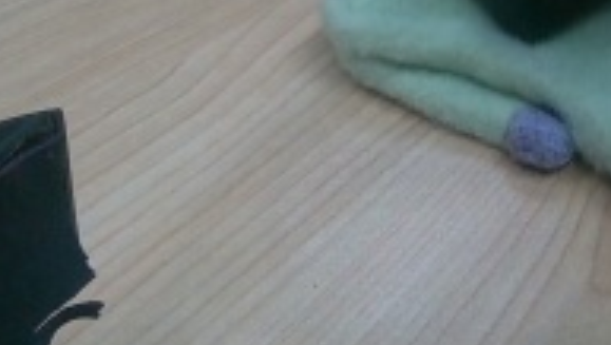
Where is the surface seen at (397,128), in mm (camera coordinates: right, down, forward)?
(24, -11, 175)

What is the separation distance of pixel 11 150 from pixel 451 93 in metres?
0.11

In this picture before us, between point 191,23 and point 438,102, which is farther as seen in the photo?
point 191,23

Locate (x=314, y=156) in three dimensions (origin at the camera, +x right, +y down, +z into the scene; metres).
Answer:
(0.003, -0.004, 0.173)

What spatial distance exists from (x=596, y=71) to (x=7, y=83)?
16.6 centimetres

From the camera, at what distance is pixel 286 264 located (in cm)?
15.2

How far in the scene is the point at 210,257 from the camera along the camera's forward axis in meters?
0.15

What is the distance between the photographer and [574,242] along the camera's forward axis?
0.479 ft

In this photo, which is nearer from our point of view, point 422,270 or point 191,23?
point 422,270

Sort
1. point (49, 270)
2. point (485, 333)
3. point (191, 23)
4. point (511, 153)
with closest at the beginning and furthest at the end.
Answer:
1. point (49, 270)
2. point (485, 333)
3. point (511, 153)
4. point (191, 23)

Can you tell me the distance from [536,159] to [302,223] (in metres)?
0.06

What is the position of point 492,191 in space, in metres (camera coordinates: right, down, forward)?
(0.043, 0.004, 0.158)

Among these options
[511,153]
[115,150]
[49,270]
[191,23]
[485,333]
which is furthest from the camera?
[191,23]

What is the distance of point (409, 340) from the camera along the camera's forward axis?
136 mm

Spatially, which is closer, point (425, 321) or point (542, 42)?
point (425, 321)

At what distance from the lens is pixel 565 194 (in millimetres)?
155

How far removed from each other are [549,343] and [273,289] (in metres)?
0.06

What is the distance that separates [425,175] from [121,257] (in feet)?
0.24

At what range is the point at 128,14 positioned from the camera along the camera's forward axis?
0.23 m

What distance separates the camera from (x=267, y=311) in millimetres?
145

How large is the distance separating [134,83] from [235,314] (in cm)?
8.6

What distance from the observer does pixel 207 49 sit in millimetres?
208

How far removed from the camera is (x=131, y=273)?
15.6 cm
